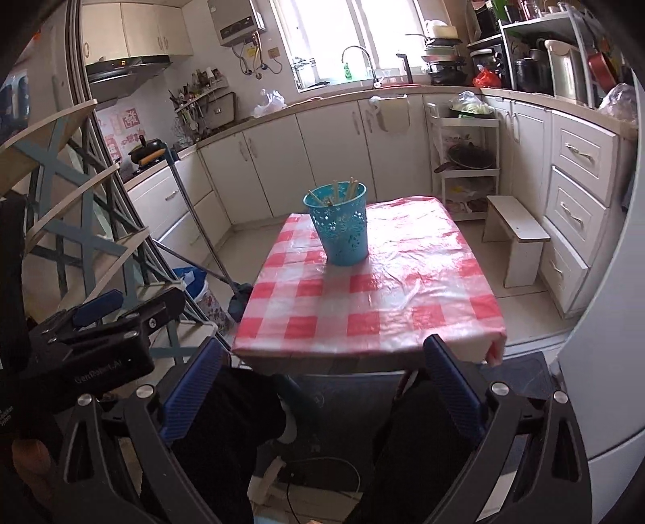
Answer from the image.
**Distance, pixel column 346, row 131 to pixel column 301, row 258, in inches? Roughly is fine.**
40 in

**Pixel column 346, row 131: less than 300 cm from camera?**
yes

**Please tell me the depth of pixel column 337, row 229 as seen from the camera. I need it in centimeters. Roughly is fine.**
49 cm

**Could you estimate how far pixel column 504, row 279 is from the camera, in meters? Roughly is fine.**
0.85 m

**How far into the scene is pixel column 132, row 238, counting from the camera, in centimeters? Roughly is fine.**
45 cm

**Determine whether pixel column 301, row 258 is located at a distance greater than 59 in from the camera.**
no

